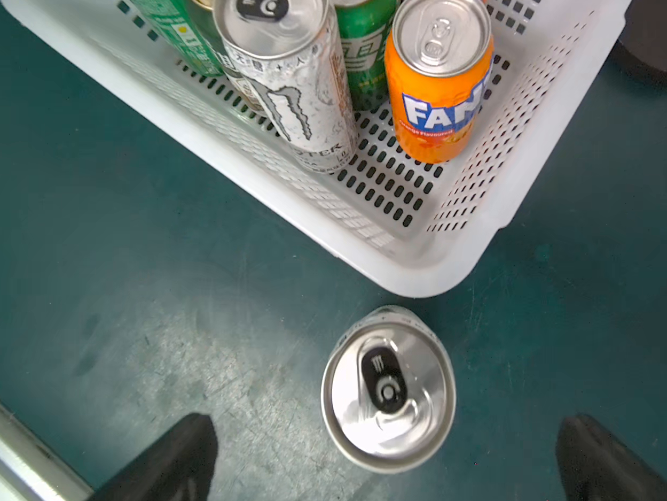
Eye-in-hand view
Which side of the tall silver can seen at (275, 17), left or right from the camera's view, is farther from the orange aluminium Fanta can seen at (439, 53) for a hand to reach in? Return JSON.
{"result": "left"}
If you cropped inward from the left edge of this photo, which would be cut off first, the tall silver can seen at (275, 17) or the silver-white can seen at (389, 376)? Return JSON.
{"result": "the tall silver can"}
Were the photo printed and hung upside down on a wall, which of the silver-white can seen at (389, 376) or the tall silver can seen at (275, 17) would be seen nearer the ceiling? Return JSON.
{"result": "the silver-white can"}
